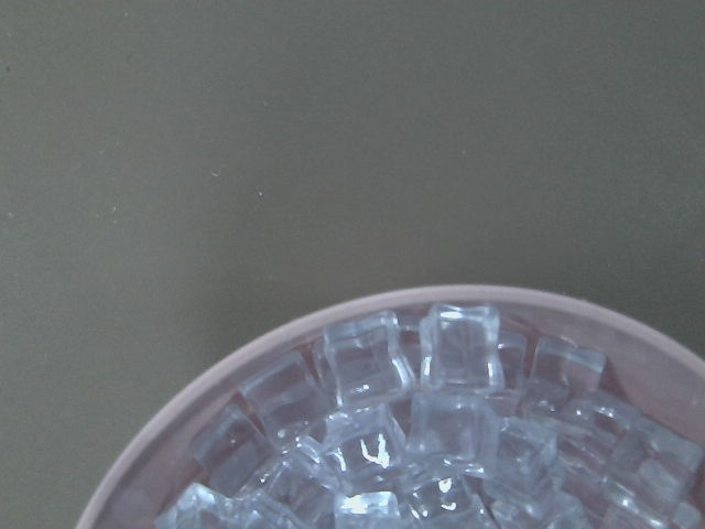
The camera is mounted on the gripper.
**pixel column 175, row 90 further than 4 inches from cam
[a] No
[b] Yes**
b

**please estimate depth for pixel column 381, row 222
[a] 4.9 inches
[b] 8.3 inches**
b

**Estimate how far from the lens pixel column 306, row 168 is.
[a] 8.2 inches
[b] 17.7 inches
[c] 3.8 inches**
a

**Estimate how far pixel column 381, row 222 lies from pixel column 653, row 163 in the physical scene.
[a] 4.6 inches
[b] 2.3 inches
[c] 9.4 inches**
a

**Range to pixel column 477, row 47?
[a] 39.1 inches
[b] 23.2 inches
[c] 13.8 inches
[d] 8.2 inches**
d

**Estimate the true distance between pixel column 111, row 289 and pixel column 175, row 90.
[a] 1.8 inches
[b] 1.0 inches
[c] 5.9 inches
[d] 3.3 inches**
d

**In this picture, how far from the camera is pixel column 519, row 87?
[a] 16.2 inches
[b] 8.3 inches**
b

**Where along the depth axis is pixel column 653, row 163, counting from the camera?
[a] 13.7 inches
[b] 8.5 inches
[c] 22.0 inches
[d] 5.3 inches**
b

